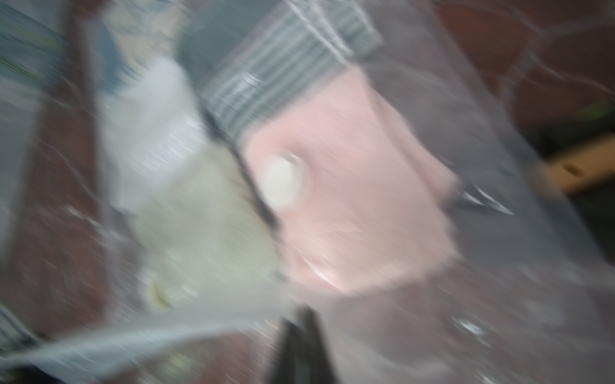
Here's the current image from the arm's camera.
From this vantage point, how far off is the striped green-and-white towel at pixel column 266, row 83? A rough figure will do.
It's about 22 centimeters away.

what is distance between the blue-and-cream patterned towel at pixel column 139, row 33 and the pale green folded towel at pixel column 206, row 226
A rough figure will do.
Straight line: 30 centimeters.

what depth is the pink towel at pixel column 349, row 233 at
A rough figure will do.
Maybe 17 centimeters.

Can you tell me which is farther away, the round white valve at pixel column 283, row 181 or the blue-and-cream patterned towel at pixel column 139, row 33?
The blue-and-cream patterned towel is further away.

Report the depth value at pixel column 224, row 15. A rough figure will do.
Pixel column 224, row 15 sits about 25 centimeters away.

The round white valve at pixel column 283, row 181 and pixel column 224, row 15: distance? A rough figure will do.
Straight line: 21 centimeters.

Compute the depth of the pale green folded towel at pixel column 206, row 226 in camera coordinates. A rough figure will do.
The camera is 24 centimeters from the pale green folded towel at pixel column 206, row 226.

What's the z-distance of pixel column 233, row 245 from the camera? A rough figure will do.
Roughly 22 centimeters from the viewpoint.

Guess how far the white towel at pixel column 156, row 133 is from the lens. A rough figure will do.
That's 28 centimeters.

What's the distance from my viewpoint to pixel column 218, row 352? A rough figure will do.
The camera is 28 centimeters from pixel column 218, row 352.

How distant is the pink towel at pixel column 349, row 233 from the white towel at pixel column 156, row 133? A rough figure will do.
Straight line: 27 centimeters.

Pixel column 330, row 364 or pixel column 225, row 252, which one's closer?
Should be pixel column 330, row 364.

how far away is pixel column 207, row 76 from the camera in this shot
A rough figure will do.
It's roughly 25 centimeters from the lens.

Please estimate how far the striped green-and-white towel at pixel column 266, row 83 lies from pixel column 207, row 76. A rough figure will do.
Roughly 8 centimeters in a straight line.

